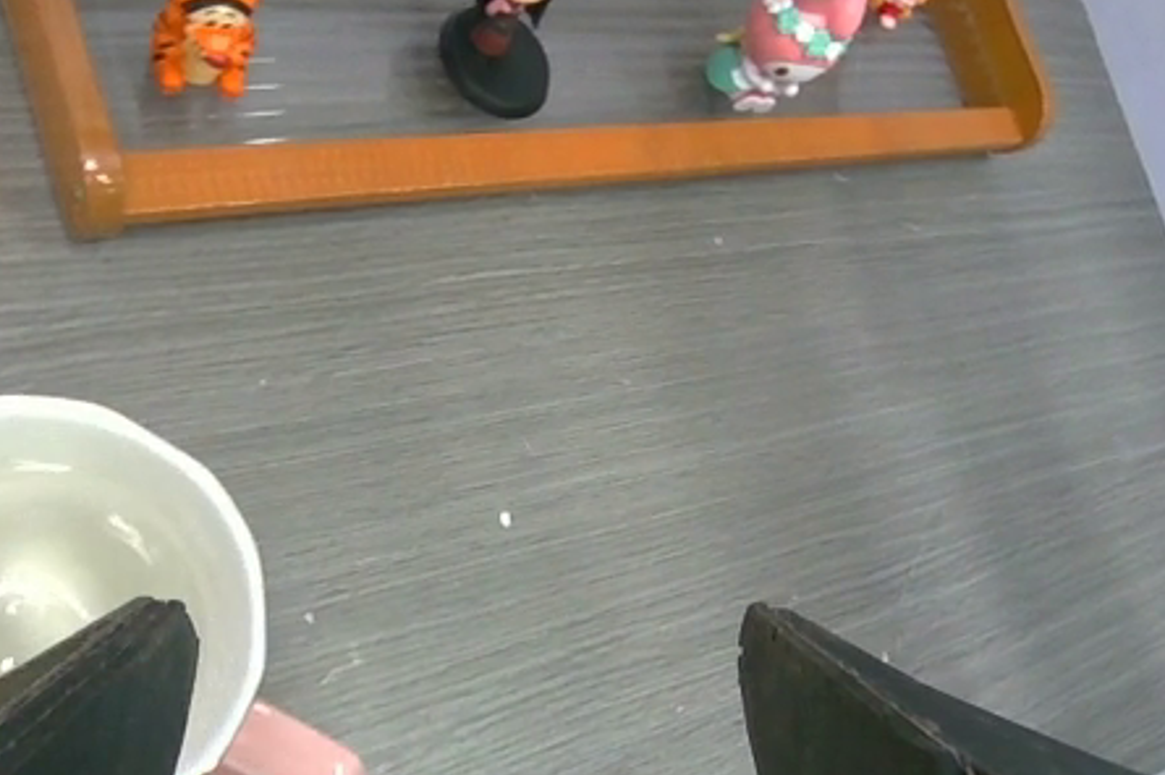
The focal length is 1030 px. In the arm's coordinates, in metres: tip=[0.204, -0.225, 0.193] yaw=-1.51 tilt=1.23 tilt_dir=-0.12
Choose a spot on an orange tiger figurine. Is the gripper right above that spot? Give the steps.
Orange tiger figurine: pixel (202, 30)
Going straight down, the gripper lands at: (194, 726)
Error right in the picture ≈ -0.027 m
Error up in the picture ≈ 0.187 m
Picture right, in the arm's axes = (cos(yaw), sin(yaw)) = (cos(-1.51), sin(-1.51)) = (0.061, -0.998)
Picture up, in the arm's axes = (-sin(yaw), cos(yaw)) = (0.998, 0.061)
Move = error right * picture right + error up * picture up = -0.027 * (0.061, -0.998) + 0.187 * (0.998, 0.061) = (0.185, 0.038) m
Target = tip + move = (0.204, -0.225) + (0.185, 0.038) = (0.389, -0.187) m
Distance to move = sqrt(0.185^2 + 0.038^2) = 0.189 m
Lined up (within 0.02 m)? 0.189 >= 0.02, so no
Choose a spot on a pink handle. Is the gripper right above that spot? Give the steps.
Pink handle: pixel (284, 768)
Going straight down, the gripper lands at: (194, 726)
Error right in the picture ≈ -0.002 m
Error up in the picture ≈ -0.017 m
Picture right, in the arm's axes = (cos(yaw), sin(yaw)) = (cos(-1.51), sin(-1.51)) = (0.061, -0.998)
Picture up, in the arm's axes = (-sin(yaw), cos(yaw)) = (0.998, 0.061)
Move = error right * picture right + error up * picture up = -0.002 * (0.061, -0.998) + (-0.017) * (0.998, 0.061) = (-0.017, 0.001) m
Target = tip + move = (0.204, -0.225) + (-0.017, 0.001) = (0.187, -0.224) m
Distance to move = sqrt((-0.017)^2 + 0.001^2) = 0.017 m
Lined up (within 0.02 m)? 0.017 < 0.02, so yes
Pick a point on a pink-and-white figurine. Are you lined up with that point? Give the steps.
Pink-and-white figurine: pixel (807, 11)
Going straight down, the gripper lands at: (194, 726)
Error right in the picture ≈ 0.193 m
Error up in the picture ≈ 0.271 m
Picture right, in the arm's axes = (cos(yaw), sin(yaw)) = (cos(-1.51), sin(-1.51)) = (0.061, -0.998)
Picture up, in the arm's axes = (-sin(yaw), cos(yaw)) = (0.998, 0.061)
Move = error right * picture right + error up * picture up = 0.193 * (0.061, -0.998) + 0.271 * (0.998, 0.061) = (0.282, -0.176) m
Target = tip + move = (0.204, -0.225) + (0.282, -0.176) = (0.486, -0.401) m
Distance to move = sqrt(0.282^2 + (-0.176)^2) = 0.332 m
Lined up (within 0.02 m)? 0.332 >= 0.02, so no
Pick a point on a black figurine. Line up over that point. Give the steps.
Black figurine: pixel (493, 56)
Going straight down, the gripper lands at: (194, 726)
Error right in the picture ≈ 0.082 m
Error up in the picture ≈ 0.242 m
Picture right, in the arm's axes = (cos(yaw), sin(yaw)) = (cos(-1.51), sin(-1.51)) = (0.061, -0.998)
Picture up, in the arm's axes = (-sin(yaw), cos(yaw)) = (0.998, 0.061)
Move = error right * picture right + error up * picture up = 0.082 * (0.061, -0.998) + 0.242 * (0.998, 0.061) = (0.247, -0.067) m
Target = tip + move = (0.204, -0.225) + (0.247, -0.067) = (0.451, -0.292) m
Distance to move = sqrt(0.247^2 + (-0.067)^2) = 0.256 m
Lined up already (within 0.02 m)? 0.256 >= 0.02, so no
